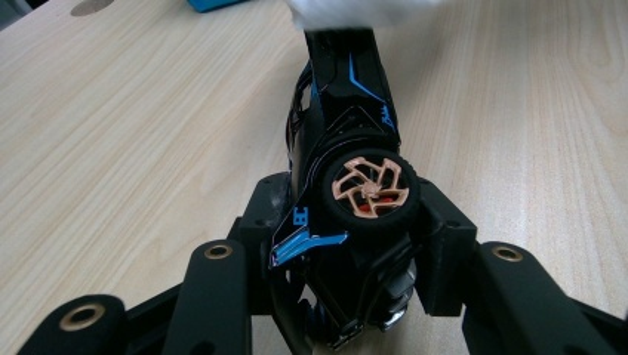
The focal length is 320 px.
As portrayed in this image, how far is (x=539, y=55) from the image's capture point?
184mm

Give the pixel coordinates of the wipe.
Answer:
(363, 12)

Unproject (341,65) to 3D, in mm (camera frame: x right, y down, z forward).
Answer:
(8, -34, 97)

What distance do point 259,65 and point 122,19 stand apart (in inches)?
7.23

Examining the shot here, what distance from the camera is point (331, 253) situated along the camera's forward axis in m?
0.07

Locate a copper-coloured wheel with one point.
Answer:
[368, 193]

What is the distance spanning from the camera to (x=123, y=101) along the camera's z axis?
224 millimetres

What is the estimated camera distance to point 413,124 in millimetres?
168

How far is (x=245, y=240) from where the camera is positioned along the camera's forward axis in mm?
72

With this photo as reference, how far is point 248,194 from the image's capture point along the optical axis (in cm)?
15.9

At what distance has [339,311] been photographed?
0.07 meters

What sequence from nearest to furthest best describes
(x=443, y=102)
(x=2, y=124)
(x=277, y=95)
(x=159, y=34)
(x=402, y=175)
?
(x=402, y=175) → (x=443, y=102) → (x=277, y=95) → (x=2, y=124) → (x=159, y=34)

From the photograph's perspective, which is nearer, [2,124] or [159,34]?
[2,124]

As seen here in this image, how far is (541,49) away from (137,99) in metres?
0.26

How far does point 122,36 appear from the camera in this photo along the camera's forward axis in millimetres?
284

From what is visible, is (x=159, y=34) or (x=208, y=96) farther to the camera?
(x=159, y=34)

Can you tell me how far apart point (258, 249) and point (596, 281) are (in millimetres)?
119

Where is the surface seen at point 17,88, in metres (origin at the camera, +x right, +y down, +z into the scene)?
(-0.242, -0.073, 0.260)

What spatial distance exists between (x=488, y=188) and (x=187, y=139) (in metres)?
0.16

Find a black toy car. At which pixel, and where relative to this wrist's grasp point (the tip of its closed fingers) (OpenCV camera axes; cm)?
(348,89), offset (0.0, -3.3, -2.1)
